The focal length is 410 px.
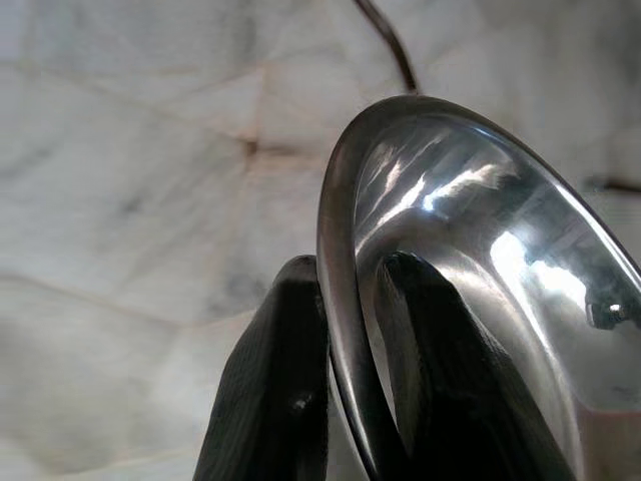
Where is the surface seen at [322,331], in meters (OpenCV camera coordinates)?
(0.000, 0.014, 0.066)

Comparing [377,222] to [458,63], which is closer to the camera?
[377,222]

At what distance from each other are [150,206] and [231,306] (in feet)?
0.697

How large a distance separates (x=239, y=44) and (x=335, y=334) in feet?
2.705

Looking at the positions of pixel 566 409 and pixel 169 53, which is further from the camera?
pixel 169 53

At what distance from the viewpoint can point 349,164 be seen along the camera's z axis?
0.099m

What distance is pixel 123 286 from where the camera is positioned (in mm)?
647

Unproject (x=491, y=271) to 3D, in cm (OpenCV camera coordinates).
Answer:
(7.4, 1.3, 18.2)

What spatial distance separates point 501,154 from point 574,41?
88.8cm

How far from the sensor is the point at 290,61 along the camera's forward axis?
2.560 ft

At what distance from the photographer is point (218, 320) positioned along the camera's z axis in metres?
0.662

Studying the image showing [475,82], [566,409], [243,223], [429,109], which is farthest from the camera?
[475,82]

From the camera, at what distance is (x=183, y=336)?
653 millimetres

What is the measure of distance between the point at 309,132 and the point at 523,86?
43.9 centimetres

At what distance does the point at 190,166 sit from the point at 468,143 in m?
0.628

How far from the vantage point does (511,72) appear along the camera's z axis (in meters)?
0.814

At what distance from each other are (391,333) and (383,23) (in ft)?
2.368

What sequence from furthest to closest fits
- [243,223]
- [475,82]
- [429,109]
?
[475,82] > [243,223] > [429,109]

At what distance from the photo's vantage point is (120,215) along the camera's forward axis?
0.669 metres

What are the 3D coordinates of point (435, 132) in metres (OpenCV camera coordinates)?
(0.039, -0.039, 0.145)

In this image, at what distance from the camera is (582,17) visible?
2.779 ft

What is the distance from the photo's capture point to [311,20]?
79.2 cm

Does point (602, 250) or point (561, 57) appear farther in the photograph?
point (561, 57)
